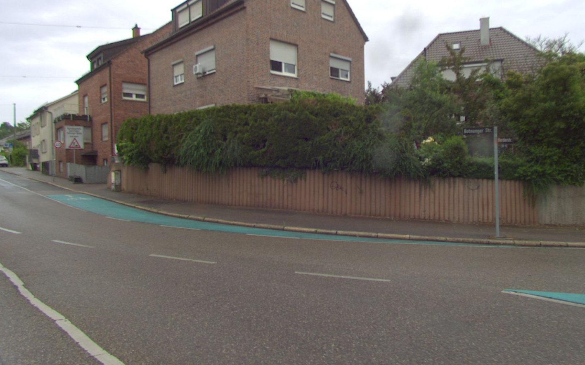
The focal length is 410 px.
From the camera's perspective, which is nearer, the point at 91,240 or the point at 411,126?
the point at 91,240

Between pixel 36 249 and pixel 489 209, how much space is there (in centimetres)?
1355

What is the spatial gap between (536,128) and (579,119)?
1.30 m

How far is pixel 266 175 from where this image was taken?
1603cm

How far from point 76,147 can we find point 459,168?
2686cm

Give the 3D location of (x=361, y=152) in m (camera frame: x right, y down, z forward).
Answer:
(2.44, -1.01, 14.38)

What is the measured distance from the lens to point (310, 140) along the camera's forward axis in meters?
15.4

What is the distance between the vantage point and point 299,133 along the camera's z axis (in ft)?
48.8

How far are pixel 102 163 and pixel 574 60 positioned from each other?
3142 centimetres

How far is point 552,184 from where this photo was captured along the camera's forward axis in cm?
1441

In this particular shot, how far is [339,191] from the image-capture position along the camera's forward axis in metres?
15.1

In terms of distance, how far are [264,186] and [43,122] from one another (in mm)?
37937

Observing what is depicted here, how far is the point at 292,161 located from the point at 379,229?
183 inches

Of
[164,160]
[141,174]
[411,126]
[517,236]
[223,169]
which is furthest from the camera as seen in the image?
[141,174]

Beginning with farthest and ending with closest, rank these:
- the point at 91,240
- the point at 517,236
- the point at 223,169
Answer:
the point at 223,169, the point at 517,236, the point at 91,240

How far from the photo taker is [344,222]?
13.3m

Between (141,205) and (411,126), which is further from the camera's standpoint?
(141,205)

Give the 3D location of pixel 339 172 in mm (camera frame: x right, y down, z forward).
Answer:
(1752, -367, 15066)

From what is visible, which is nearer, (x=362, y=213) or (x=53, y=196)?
(x=362, y=213)

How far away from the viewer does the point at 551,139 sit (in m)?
13.9

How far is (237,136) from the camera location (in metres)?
16.0

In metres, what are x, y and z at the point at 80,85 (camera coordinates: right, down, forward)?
(-18.94, -8.44, 37.27)

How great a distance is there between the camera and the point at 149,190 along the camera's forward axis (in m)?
20.4
